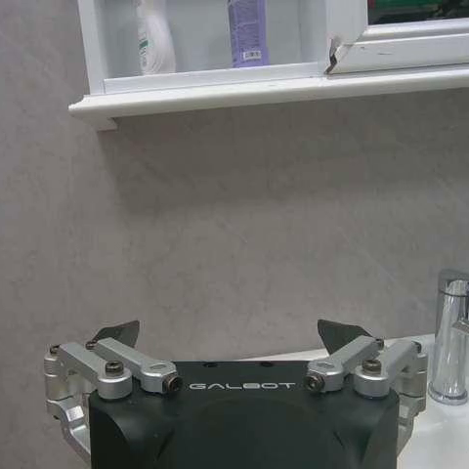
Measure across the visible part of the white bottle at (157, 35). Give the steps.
Physical span ≈ 3.7 cm
Edge pixels: (139, 37), (170, 35)
Apparent span = √((170 − 139)² + (37 − 35)²) = 31 px
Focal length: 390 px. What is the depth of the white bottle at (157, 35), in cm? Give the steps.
Distance from the camera = focal length × physical span / apparent span = 390 × 3.7 / 31 = 46.5 cm
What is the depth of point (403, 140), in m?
0.58
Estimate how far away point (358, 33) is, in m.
0.44
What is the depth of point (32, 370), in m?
0.59
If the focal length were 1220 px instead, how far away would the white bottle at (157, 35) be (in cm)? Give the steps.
Distance from the camera = focal length × physical span / apparent span = 1220 × 3.7 / 31 = 145.6 cm
